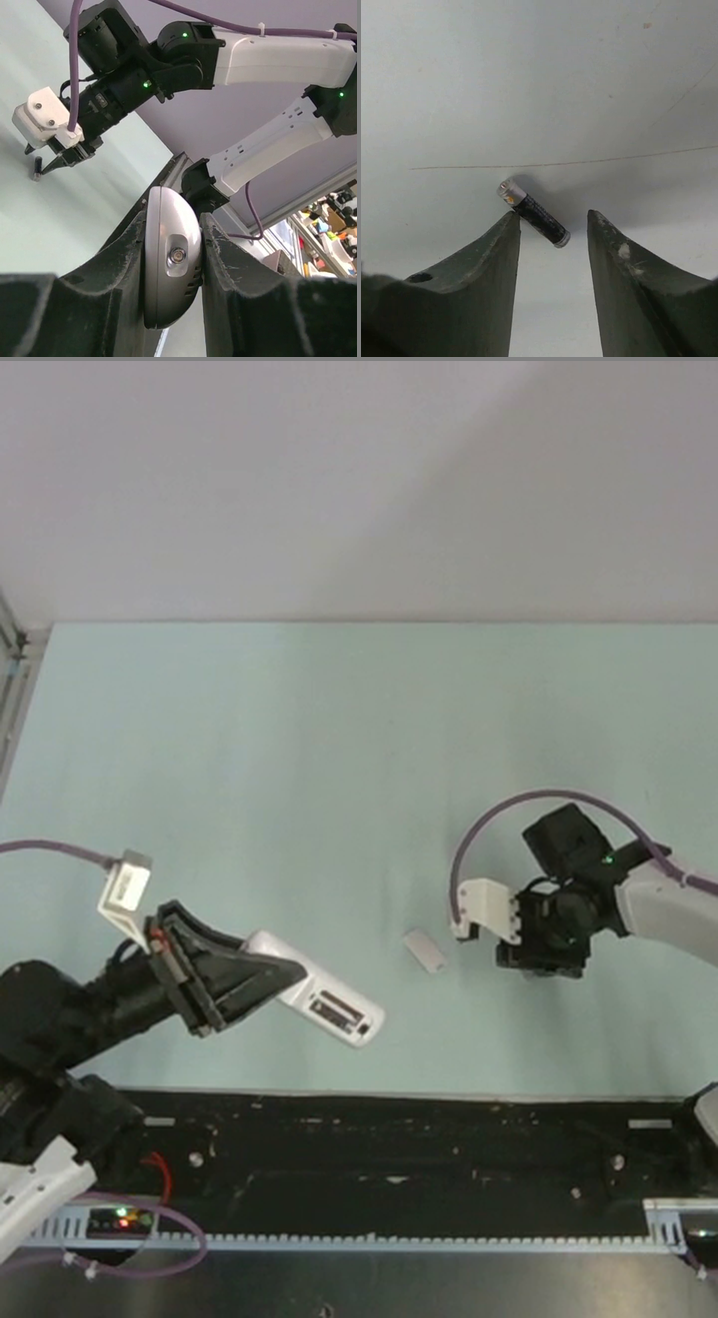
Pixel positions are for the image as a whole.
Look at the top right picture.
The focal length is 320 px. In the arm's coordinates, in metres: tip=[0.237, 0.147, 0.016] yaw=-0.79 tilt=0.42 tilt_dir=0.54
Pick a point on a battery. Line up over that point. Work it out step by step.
Battery: at (533, 212)
Spot straight below the gripper: (552, 216)
Gap right in the picture ~ -0.009 m
Gap up in the picture ~ 0.004 m
Picture right, in the arm's axes = (cos(yaw), sin(yaw)) = (cos(-0.79), sin(-0.79)) = (0.704, -0.710)
Picture up, in the arm's axes = (-sin(yaw), cos(yaw)) = (0.710, 0.704)
Move = gap right * picture right + gap up * picture up = -0.009 * (0.704, -0.710) + 0.004 * (0.710, 0.704) = (-0.003, 0.009) m
Goal = tip + move = (0.237, 0.147) + (-0.003, 0.009) = (0.234, 0.156) m
Length of the move = sqrt((-0.003)**2 + 0.009**2) = 0.009 m
Lined up before moving (within 0.02 m)? 0.009 < 0.02, so yes
